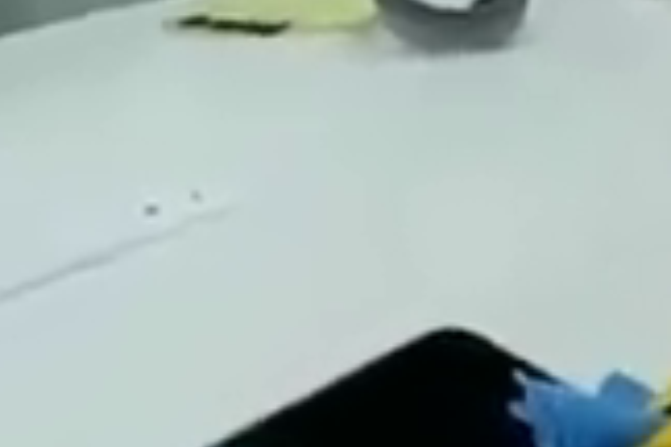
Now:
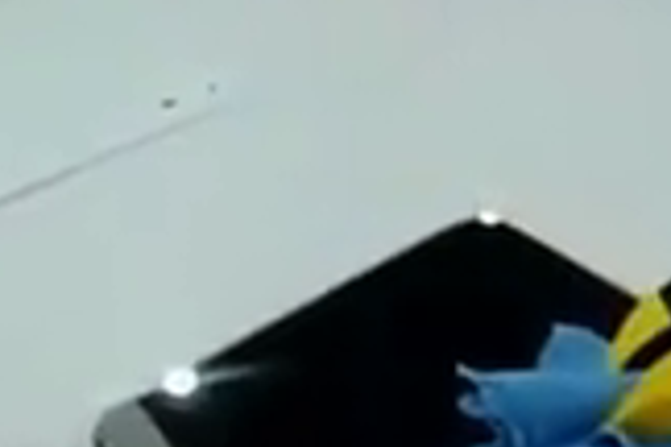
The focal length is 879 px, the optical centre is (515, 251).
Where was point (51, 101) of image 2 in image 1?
[47, 203]
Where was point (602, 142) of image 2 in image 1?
[585, 246]
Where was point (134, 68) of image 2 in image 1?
[129, 171]
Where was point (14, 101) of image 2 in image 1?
[12, 201]
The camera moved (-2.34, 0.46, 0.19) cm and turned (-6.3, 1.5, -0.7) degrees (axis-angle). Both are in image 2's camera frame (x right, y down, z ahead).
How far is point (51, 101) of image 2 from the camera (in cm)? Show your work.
Same point in image 1: (47, 203)
Lens distortion: too large to triangulate
Depth ≈ 53.7 cm
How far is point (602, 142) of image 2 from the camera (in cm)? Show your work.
Same point in image 1: (585, 246)
Lens distortion: small
With the camera's turn undone = (585, 246) rotated by (6.3, -1.5, 0.7) degrees = (563, 150)
Parallax in x = 563 - 602 = -39 px
Pixels from centre = 563 - 515 = 48 px
Depth = (focal length · move right - pixels from centre · move ahead) / parallax = (879 · (-2.34) - 48 · 0.19) / (-39) = (-2056.86 - 9.12) / (-39) = -2065.98 / (-39) = 53.0 cm
